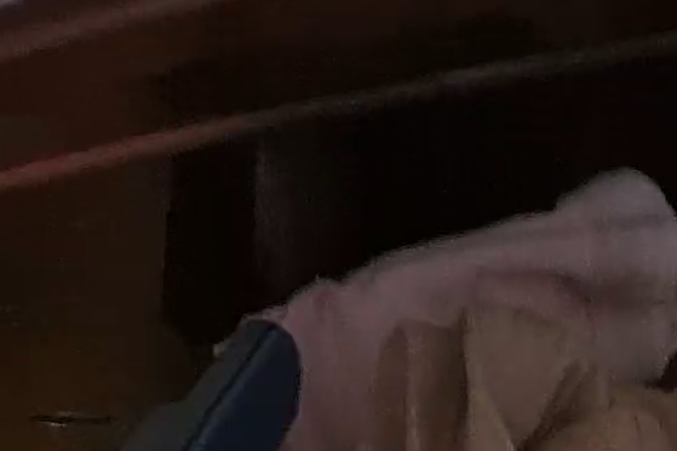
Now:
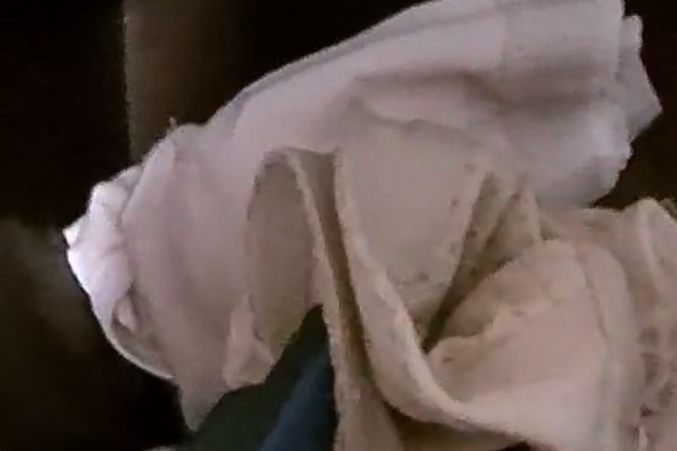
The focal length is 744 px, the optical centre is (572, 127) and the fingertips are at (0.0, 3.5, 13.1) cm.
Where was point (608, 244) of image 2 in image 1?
[657, 414]
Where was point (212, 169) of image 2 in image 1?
[347, 319]
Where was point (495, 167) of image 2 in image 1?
[578, 348]
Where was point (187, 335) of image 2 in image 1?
[312, 450]
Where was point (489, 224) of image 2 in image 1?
[570, 391]
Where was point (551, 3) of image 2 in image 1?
[631, 225]
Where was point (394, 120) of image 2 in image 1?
[506, 304]
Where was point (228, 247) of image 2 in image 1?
[358, 386]
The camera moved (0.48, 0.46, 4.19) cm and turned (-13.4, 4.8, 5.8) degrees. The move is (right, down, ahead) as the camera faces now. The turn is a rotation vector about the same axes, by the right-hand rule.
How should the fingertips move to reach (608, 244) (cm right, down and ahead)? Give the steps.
Same point in image 1: (657, 414)
Lens distortion: too large to triangulate
Estimated depth: about 12.3 cm
Right of the camera = (x - centre x) * depth / focal length = (608 - 572) * 12.3 / 744 = 0.6 cm
Down from the camera = (y - centre y) * depth / focal length = (244 - 127) * 12.3 / 744 = 1.9 cm
Offset = (right, down, depth) - fingertips = (0.6, 1.9, 12.3) - (0.0, 3.5, 13.1) = (0.6, -1.6, -0.8) cm
Would closing now pinch that exact spot? maybe
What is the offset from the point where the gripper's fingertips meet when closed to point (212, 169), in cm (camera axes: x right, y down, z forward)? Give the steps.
Same point in image 1: (347, 319)
Lens distortion: too large to triangulate
Estimated depth: about 12.2 cm
Right of the camera: about -6.5 cm
Down from the camera: about 0.7 cm
Offset = (right, down, depth) - fingertips = (-6.5, 0.7, 12.2) - (0.0, 3.5, 13.1) = (-6.5, -2.8, -0.9) cm
Would closing now pinch that exact spot? no
